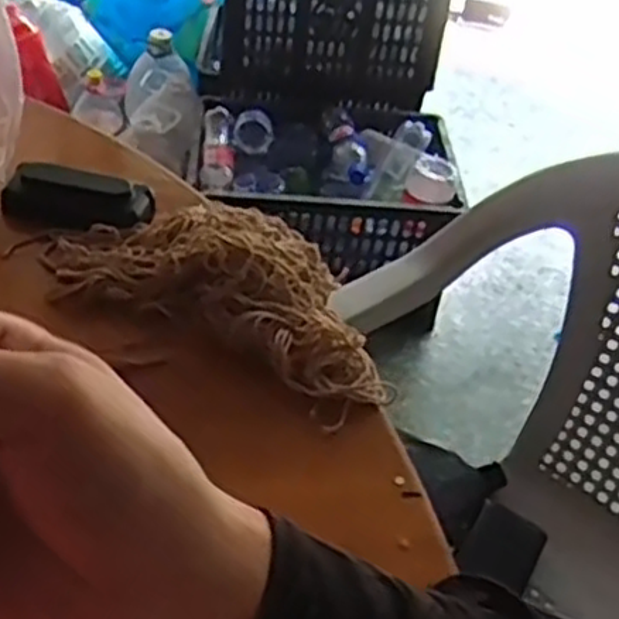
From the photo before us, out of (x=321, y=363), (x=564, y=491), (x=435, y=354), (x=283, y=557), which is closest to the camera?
(x=283, y=557)

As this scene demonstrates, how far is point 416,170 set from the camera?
1563 mm

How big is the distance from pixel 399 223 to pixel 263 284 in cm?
104.1

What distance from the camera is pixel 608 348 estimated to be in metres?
0.882

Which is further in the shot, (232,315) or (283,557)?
(232,315)

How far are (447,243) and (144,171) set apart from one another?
0.360 meters

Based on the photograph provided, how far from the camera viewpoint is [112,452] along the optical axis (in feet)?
0.643

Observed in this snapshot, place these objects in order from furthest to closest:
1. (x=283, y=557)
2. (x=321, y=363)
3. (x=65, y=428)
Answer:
(x=321, y=363) > (x=283, y=557) > (x=65, y=428)

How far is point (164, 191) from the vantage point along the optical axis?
66.6 centimetres

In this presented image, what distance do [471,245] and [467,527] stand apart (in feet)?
0.947

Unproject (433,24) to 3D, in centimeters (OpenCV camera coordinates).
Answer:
(22.5, -52.1, 161.9)

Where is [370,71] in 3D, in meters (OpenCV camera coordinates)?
(0.119, -0.464, 1.715)

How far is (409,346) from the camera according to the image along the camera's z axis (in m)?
1.690

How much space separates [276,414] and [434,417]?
1055 mm

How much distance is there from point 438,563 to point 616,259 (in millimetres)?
492

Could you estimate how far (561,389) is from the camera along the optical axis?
916 mm

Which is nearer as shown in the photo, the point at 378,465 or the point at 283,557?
the point at 283,557

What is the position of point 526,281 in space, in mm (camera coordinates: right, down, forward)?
(454, -58, 1888)

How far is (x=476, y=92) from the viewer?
7.501 ft

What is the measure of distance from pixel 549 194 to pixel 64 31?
147.0 cm

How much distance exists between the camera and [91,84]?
1.633m

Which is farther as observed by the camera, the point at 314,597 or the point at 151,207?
the point at 151,207

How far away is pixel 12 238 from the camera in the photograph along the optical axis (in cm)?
61.2
